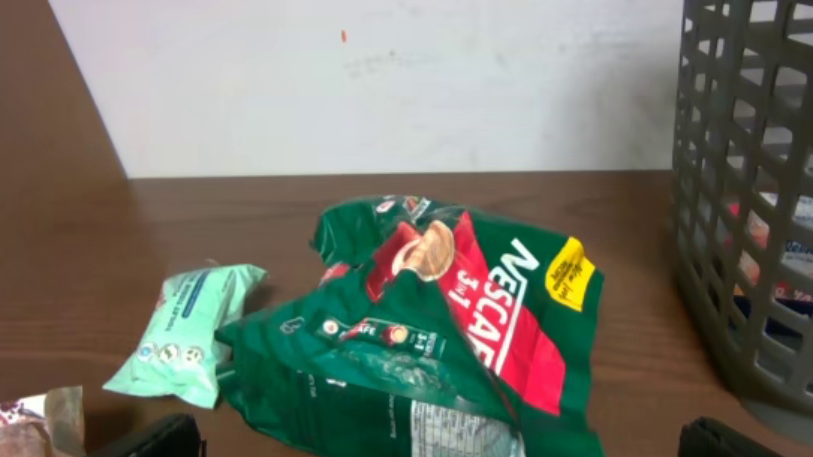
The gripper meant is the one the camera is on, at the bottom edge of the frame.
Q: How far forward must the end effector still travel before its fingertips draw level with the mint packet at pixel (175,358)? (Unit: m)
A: 0.196 m
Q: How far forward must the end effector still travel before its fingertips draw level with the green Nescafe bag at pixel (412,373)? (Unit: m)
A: 0.117 m
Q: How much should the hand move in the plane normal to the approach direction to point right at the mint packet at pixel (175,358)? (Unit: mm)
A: Left: 179 mm and down: 125 mm
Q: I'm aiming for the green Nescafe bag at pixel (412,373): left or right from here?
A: Left
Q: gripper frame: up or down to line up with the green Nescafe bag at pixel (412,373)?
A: Down
